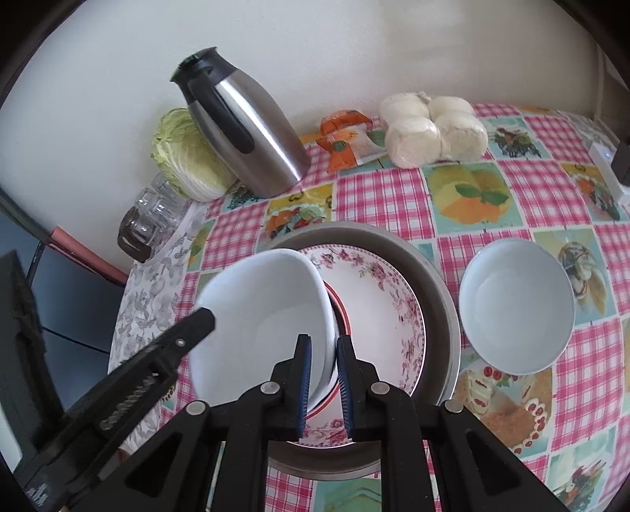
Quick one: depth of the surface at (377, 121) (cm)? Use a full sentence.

The surface at (377, 121) lies at roughly 37.6 cm from the camera.

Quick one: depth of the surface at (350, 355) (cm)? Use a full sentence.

The surface at (350, 355) lies at roughly 9.6 cm from the camera.

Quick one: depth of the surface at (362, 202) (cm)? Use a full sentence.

The surface at (362, 202) lies at roughly 30.2 cm from the camera.

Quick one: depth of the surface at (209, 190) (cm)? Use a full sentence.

The surface at (209, 190) lies at roughly 40.8 cm from the camera.

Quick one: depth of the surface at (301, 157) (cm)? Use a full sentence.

The surface at (301, 157) lies at roughly 36.5 cm from the camera.

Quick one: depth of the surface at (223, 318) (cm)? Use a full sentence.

The surface at (223, 318) lies at roughly 16.9 cm from the camera.

